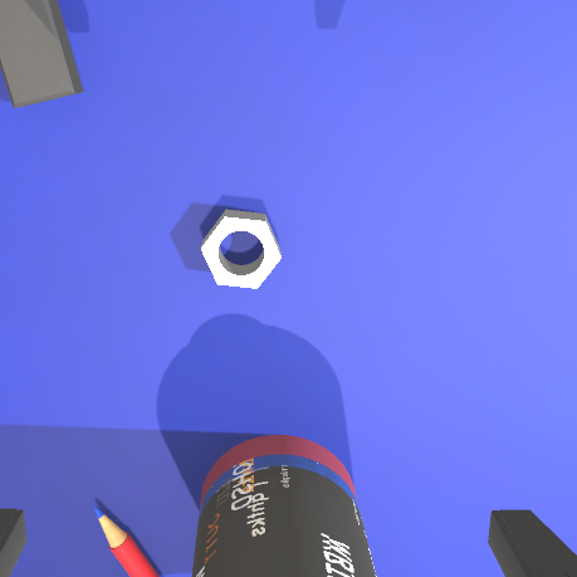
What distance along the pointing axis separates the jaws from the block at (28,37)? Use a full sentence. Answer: For the fingertips to be even with the block at (28,37), the arm must advance 0.153 m.
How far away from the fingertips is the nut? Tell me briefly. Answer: Straight-line range from the fingertips to the nut: 0.162 m.
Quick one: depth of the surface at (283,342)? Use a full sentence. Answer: The camera sees the surface at (283,342) at a depth of 0.273 m.
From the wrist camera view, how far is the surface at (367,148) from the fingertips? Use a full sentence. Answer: Right now, the surface at (367,148) is 0.178 m from the gripper tips.
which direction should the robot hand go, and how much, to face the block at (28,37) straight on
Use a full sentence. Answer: Centering the claw on the block at (28,37) means moving it 0.075 m to the left and 0.075 m up.
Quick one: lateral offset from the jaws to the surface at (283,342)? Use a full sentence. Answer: The left/right displacement of the surface at (283,342) relative to the tool tip is 0.012 m to the right.
